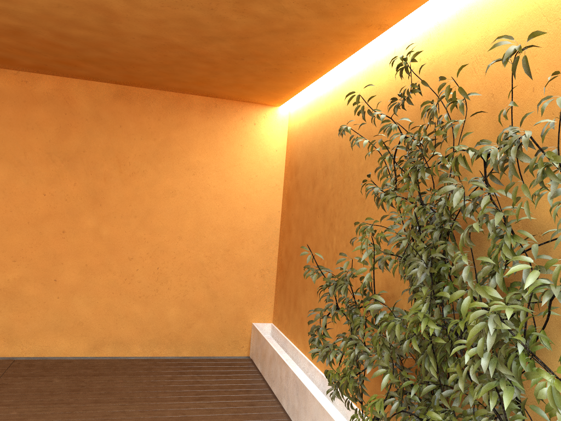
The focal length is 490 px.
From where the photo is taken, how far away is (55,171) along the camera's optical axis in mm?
5191

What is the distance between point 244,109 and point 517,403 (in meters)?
4.56

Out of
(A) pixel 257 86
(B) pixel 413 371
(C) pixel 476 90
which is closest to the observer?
(C) pixel 476 90

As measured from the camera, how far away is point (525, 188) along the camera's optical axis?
1716mm

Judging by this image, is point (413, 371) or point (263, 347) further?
point (263, 347)

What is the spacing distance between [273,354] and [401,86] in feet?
9.41

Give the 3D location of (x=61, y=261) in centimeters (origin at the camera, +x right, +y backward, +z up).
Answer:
(-235, -523, -55)

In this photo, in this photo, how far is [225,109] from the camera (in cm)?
566

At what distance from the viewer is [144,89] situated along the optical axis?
5417 millimetres

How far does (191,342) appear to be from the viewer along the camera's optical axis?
5.61m

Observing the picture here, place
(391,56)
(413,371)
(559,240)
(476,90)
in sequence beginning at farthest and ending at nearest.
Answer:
(391,56), (413,371), (476,90), (559,240)

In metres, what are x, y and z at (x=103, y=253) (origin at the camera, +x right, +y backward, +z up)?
(-1.95, -5.34, -0.47)

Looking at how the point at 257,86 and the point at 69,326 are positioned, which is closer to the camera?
the point at 257,86

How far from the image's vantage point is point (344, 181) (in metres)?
4.02

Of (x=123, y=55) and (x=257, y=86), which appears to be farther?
(x=257, y=86)

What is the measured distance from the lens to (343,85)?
13.8 feet

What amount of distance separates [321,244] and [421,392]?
212 centimetres

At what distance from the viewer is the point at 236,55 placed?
3975 mm

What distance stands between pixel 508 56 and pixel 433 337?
3.99 ft

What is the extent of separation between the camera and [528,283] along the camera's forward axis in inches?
58.3

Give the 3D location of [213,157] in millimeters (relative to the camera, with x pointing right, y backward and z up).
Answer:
(-772, -5633, 613)

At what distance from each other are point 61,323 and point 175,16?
3606mm

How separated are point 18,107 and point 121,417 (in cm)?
333
